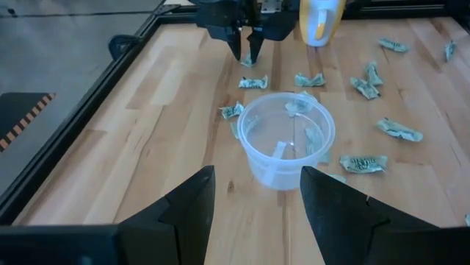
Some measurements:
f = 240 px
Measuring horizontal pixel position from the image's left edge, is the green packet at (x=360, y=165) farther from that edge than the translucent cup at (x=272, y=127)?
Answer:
yes
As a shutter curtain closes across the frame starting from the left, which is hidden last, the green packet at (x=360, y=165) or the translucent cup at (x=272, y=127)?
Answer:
the green packet
